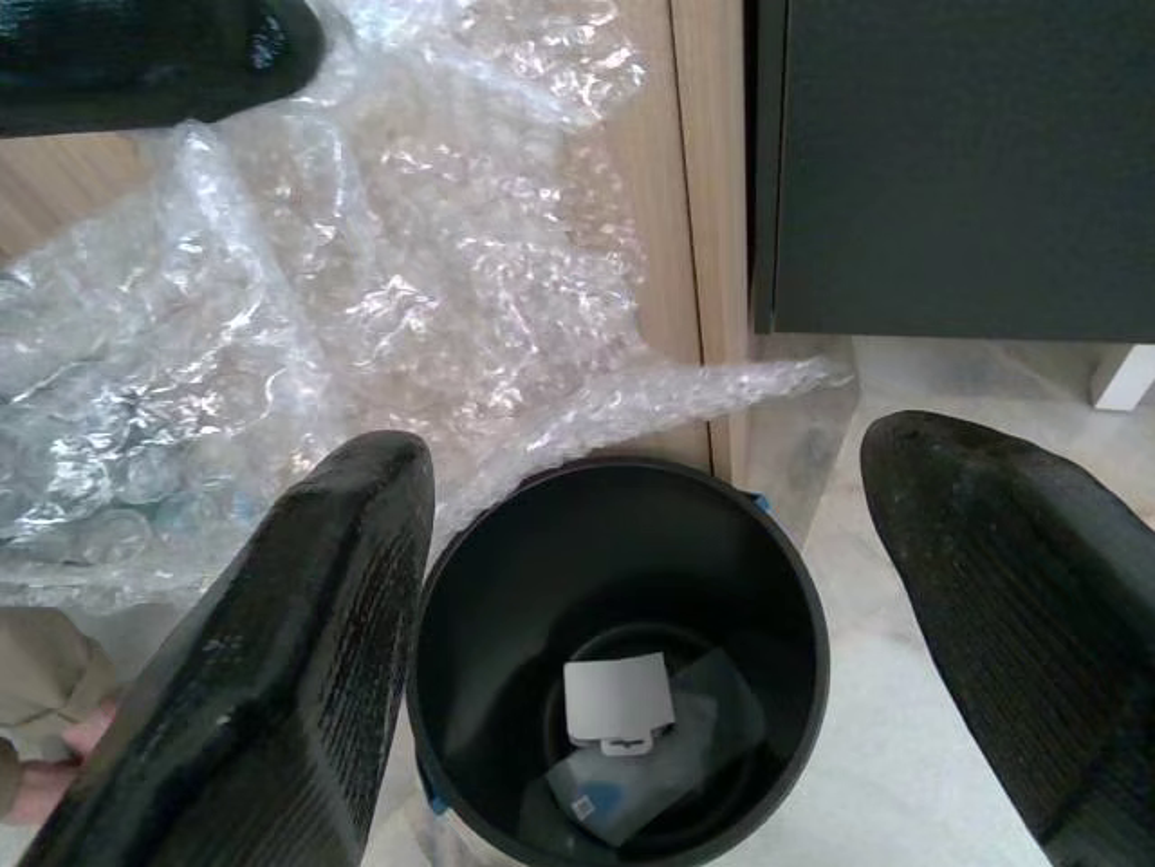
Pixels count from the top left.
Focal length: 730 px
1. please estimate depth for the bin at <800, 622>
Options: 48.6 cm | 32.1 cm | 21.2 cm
48.6 cm
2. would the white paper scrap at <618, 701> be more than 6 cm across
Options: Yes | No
Yes
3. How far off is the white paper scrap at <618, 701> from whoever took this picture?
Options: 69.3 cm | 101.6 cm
69.3 cm
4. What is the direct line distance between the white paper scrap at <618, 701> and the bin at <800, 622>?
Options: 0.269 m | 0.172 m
0.269 m
